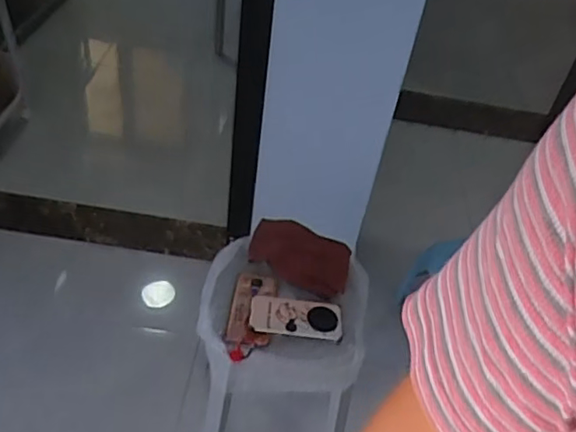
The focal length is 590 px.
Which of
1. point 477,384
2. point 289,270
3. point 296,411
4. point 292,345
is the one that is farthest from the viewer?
point 296,411

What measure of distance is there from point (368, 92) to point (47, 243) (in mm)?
1014

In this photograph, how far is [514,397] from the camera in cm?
24.6

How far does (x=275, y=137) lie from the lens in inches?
55.79

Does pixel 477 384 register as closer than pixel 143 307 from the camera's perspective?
Yes

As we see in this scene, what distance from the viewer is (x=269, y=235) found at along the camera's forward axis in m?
1.142

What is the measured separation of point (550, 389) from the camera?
0.234 metres

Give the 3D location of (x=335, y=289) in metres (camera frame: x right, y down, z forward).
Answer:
(0.093, 0.142, 1.135)

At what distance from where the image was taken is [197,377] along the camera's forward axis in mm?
1331

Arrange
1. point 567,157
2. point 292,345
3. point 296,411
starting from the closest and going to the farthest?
1. point 567,157
2. point 292,345
3. point 296,411

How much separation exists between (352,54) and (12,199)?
1.179 meters

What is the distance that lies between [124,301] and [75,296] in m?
0.127

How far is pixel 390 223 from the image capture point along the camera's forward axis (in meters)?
2.125

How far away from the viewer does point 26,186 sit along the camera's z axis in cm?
214.6

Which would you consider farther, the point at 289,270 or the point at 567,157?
the point at 289,270

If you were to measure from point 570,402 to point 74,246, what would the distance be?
1.664m

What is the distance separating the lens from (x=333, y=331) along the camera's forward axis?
1.043 m

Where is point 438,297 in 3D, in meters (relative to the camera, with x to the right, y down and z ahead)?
(0.078, 0.042, 0.301)

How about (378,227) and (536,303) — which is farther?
(378,227)

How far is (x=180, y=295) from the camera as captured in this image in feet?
5.379

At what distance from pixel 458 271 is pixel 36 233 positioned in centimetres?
164.8

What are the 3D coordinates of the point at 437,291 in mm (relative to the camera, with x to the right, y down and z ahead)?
(79, 40, 306)

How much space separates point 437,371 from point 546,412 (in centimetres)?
5.5
